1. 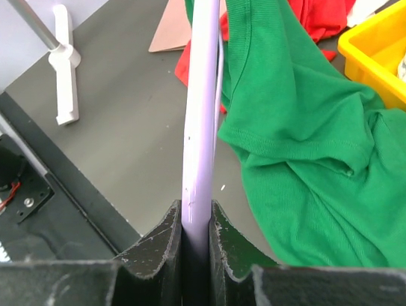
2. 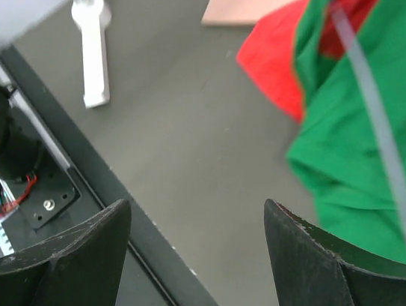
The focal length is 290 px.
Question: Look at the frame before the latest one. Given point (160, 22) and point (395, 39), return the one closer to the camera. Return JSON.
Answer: {"answer": "point (395, 39)"}

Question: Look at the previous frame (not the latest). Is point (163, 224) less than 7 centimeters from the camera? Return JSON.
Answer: {"answer": false}

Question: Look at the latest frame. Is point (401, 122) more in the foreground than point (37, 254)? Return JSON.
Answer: {"answer": false}

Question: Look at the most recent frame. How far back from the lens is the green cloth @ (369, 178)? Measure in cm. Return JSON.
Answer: {"answer_cm": 28.3}

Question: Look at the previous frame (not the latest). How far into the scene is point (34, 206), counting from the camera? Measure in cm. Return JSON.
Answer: {"answer_cm": 44.1}

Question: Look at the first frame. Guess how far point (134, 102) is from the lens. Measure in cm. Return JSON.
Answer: {"answer_cm": 51.1}

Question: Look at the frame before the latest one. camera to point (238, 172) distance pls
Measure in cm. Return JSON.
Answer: {"answer_cm": 39.2}

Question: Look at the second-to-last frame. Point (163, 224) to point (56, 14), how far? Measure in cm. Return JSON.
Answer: {"answer_cm": 75.5}

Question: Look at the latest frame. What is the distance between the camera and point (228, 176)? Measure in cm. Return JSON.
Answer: {"answer_cm": 34.9}

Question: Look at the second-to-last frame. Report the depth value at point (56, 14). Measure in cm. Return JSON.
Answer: {"answer_cm": 69.1}

